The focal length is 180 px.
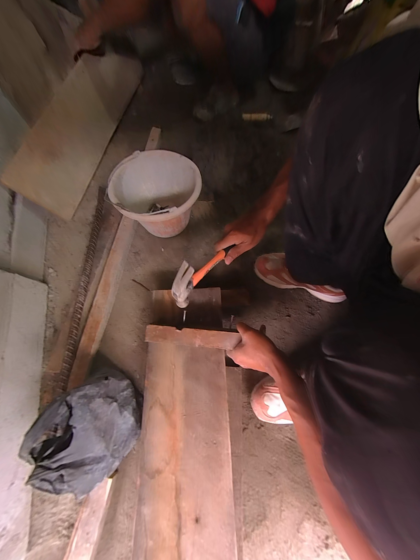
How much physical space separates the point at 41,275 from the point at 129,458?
0.57m

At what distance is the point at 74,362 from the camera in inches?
17.81

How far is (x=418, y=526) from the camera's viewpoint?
0.236 ft

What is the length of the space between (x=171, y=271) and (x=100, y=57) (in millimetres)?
835

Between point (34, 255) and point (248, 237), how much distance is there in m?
0.67

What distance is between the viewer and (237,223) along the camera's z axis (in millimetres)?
393

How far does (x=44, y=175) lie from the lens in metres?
0.57

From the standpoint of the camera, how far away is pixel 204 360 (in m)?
0.42

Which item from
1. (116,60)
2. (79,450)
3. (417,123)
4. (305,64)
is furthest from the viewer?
(305,64)

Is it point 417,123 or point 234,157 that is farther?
point 234,157

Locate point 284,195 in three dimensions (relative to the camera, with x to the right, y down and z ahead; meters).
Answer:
(0.153, -0.174, 0.367)

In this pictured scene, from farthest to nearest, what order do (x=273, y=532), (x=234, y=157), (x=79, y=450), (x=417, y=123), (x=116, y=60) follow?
(x=116, y=60) → (x=234, y=157) → (x=273, y=532) → (x=79, y=450) → (x=417, y=123)

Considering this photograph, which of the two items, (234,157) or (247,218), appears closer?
(247,218)

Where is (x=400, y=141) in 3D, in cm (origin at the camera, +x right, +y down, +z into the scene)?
(18.7, -13.6, 17.5)

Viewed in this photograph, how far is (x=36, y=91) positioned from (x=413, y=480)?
4.103 feet

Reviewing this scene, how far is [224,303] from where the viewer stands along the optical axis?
0.52 metres

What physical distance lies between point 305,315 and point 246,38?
937 millimetres

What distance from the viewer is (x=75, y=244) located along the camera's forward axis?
619mm

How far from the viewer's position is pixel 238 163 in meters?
0.65

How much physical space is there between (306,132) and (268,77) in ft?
3.23

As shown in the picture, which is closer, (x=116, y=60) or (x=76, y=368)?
(x=76, y=368)

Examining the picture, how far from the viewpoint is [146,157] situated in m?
0.54

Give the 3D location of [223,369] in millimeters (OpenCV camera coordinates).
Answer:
(32, 207, 415)
